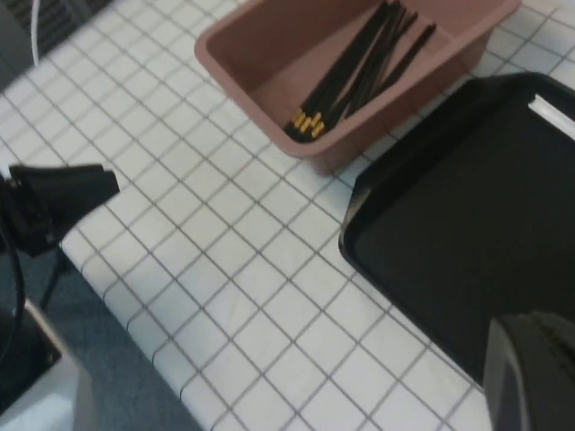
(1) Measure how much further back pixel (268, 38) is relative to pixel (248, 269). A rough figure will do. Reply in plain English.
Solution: 9 cm behind.
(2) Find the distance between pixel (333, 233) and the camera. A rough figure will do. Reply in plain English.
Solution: 53 cm or so.
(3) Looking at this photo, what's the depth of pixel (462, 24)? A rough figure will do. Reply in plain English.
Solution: It's about 60 cm away.
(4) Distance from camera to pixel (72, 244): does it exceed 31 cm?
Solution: yes
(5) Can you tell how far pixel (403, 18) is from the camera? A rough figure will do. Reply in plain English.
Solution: Its depth is about 64 cm.
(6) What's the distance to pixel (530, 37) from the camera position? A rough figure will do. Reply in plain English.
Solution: I'd estimate 59 cm.
